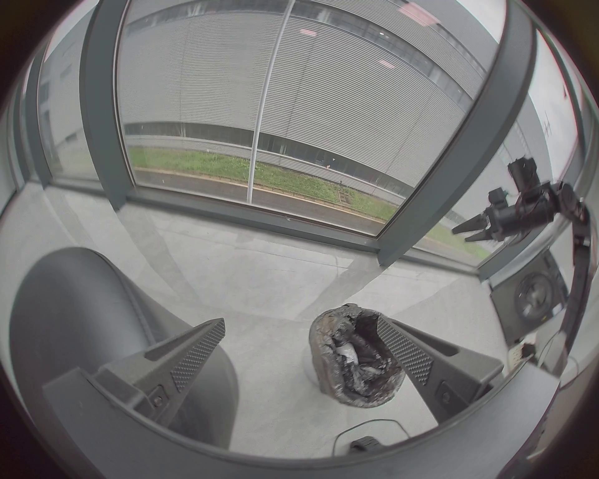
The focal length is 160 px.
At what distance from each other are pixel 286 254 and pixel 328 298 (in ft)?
0.852

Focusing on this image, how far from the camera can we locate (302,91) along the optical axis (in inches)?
15.23

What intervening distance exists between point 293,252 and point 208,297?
0.399 metres

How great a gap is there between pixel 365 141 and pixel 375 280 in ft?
2.025

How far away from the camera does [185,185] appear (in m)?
0.630

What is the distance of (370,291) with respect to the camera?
68.8cm

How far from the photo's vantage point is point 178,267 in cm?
53.4

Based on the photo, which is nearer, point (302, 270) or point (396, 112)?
point (396, 112)

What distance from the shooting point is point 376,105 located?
1.327 ft

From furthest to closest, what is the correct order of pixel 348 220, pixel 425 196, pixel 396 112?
pixel 348 220
pixel 425 196
pixel 396 112

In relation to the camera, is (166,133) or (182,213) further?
(182,213)

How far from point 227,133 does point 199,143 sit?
0.413 feet

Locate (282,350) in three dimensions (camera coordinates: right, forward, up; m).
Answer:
(-0.057, 0.453, -0.354)

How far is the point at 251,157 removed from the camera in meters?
0.551

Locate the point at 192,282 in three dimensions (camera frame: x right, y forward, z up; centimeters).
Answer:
(-39.8, 51.6, -15.6)

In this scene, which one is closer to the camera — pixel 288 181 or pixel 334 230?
pixel 288 181

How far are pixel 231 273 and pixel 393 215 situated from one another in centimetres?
79.4

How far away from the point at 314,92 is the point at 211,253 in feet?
2.273

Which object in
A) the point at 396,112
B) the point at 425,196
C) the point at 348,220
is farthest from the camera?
the point at 348,220

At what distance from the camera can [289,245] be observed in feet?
2.455

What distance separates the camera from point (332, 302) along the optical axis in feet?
2.008

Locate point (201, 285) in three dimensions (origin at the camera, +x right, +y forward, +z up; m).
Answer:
(-0.360, 0.521, -0.168)

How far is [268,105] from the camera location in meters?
0.416
